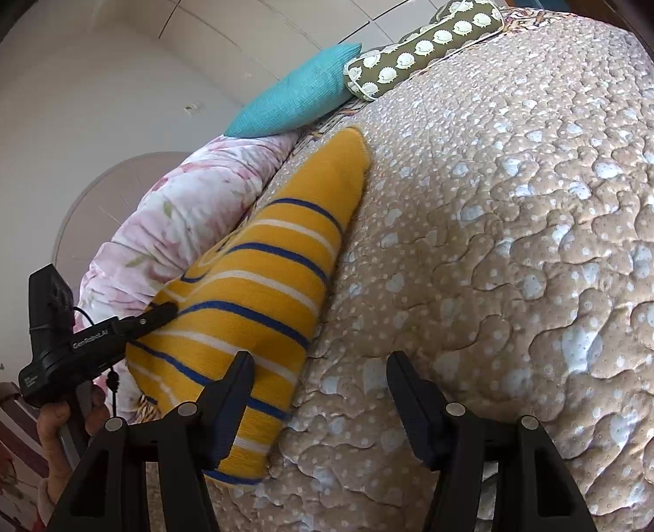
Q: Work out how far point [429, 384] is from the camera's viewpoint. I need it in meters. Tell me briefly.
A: Roughly 0.08 m.
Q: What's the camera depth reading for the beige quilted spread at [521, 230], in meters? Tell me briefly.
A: I'd estimate 0.11 m.
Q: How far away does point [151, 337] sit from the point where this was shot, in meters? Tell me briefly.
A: It's 0.19 m away.
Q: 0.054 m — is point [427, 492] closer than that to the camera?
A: no
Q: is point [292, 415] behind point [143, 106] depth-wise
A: no
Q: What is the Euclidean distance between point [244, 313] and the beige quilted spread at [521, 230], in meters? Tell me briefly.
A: My estimate is 0.15 m.
